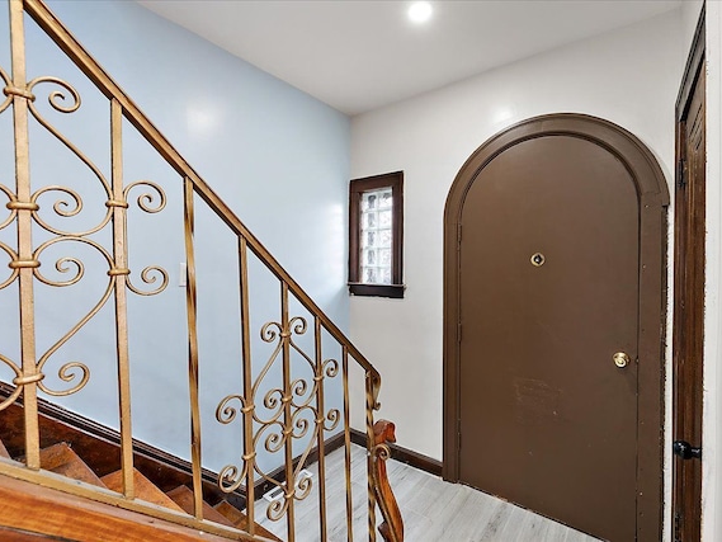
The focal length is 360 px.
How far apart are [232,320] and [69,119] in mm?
1164

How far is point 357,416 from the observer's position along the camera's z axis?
9.32ft

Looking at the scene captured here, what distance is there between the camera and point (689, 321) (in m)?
1.33

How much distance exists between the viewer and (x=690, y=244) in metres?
1.33

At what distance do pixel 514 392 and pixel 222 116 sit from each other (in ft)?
7.43

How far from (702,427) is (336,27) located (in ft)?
7.11

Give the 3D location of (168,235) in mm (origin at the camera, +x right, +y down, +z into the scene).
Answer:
(-951, -176, 1825)

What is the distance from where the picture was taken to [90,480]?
117 centimetres

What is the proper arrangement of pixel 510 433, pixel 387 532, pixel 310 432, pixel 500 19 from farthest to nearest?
1. pixel 310 432
2. pixel 510 433
3. pixel 500 19
4. pixel 387 532

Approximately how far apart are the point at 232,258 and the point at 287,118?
101cm

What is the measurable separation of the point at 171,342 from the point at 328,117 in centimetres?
184

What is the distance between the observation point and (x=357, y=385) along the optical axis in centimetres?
286

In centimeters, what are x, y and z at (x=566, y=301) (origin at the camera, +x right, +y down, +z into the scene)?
(108, 16, 188)

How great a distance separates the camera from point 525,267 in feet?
6.54

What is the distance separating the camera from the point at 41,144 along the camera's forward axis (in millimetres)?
1477

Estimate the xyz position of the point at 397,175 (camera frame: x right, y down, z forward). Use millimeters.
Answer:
(264, -671, 2554)

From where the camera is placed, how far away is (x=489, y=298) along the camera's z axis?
6.99 feet

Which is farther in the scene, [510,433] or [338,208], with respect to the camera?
[338,208]

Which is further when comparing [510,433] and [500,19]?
[510,433]

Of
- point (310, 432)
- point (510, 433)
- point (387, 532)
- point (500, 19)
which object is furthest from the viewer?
point (310, 432)

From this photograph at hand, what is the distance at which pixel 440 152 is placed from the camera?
2350 mm

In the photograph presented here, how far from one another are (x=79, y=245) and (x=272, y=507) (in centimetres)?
131

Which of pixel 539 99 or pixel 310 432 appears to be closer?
pixel 539 99
